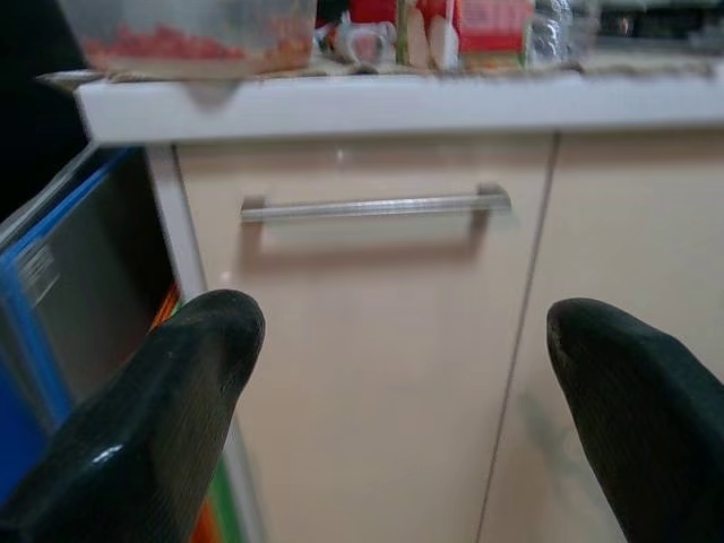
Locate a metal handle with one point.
x=373, y=206
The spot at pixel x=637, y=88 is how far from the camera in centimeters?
27.8 cm
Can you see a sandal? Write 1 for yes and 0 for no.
0
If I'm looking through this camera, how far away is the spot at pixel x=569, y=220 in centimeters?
33.7 cm
